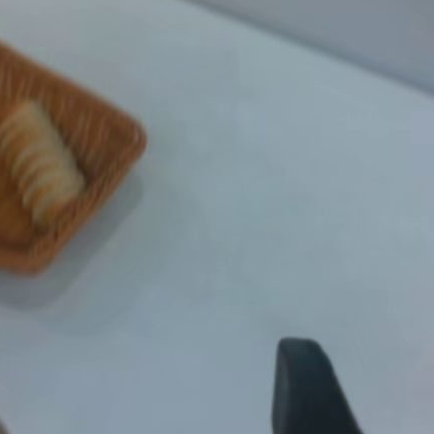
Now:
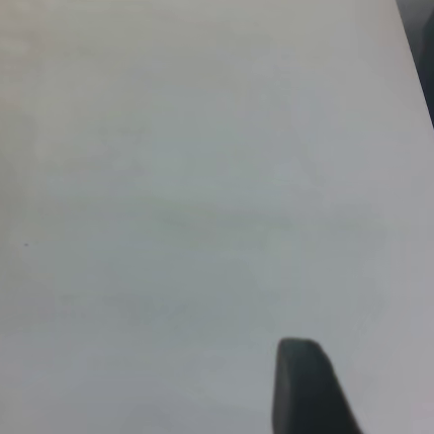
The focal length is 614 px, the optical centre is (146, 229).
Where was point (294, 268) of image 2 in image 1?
[367, 416]
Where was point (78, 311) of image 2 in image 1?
[178, 381]
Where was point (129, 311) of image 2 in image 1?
[218, 397]
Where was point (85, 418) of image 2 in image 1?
out of view
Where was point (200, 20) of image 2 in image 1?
[367, 164]
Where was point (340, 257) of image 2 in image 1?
[410, 421]
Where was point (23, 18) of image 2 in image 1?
[218, 118]
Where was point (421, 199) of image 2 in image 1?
out of view
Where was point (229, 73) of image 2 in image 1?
[374, 220]
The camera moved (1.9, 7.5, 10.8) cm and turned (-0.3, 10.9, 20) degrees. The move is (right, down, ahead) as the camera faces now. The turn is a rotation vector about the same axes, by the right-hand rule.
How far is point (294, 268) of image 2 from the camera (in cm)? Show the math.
Match in image 1: (367, 416)
Lens distortion: small
Corrected for the turn = (367, 416) rotated by (0.3, -10.9, -20) degrees = (290, 340)
Shift in y = 340 - 268 = 72 px
Pixels from centre = 340 - 229 = 111 px
Depth = (focal length * move down - pixels from centre * move ahead) / shift = (614 * 7.5 - 111 * 10.8) / 72 = (4605 - 1198.8) / 72 = 3406.2 / 72 = 47.3 cm
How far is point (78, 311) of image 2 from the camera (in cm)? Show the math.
Match in image 1: (178, 381)
Lens distortion: small
Corrected for the turn = (178, 381) rotated by (0.3, -10.9, -20) degrees = (113, 378)
Shift in y = 378 - 311 = 67 px
Pixels from centre = 378 - 229 = 149 px
Depth = (focal length * move down - pixels from centre * move ahead) / shift = (614 * 7.5 - 149 * 10.8) / 67 = (4605 - 1609.2) / 67 = 2995.8 / 67 = 44.7 cm
